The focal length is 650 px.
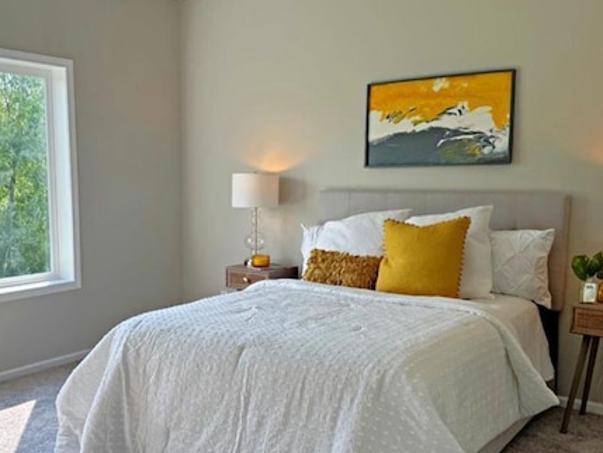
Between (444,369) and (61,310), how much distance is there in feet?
9.57

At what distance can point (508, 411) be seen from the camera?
2.79 metres

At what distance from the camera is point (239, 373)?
2.37 m

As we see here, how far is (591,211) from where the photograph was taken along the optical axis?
3596 mm

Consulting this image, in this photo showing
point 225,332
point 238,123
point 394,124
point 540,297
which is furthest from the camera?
point 238,123

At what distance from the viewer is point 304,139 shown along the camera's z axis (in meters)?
4.60

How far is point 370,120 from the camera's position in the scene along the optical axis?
4.27 m

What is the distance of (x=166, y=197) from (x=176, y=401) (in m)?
2.81

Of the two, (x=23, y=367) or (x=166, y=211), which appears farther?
(x=166, y=211)

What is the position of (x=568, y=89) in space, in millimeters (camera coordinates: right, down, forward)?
(1440, -737, 3647)

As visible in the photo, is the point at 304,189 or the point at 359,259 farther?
the point at 304,189

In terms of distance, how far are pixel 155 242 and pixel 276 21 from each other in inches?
73.7

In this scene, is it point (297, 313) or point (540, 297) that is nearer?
point (297, 313)

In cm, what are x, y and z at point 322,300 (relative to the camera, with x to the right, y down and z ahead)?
(10, 37, 322)

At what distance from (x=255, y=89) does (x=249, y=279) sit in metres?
1.42

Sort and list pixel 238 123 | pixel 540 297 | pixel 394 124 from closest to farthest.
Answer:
pixel 540 297, pixel 394 124, pixel 238 123

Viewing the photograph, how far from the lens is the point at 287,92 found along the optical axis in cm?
465

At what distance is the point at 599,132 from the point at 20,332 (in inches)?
142

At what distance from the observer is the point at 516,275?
139 inches

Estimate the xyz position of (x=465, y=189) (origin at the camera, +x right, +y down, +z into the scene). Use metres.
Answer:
(0.97, -0.22, 3.94)

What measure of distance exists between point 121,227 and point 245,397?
271cm

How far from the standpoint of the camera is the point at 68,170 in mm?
4337

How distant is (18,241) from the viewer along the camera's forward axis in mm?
4197
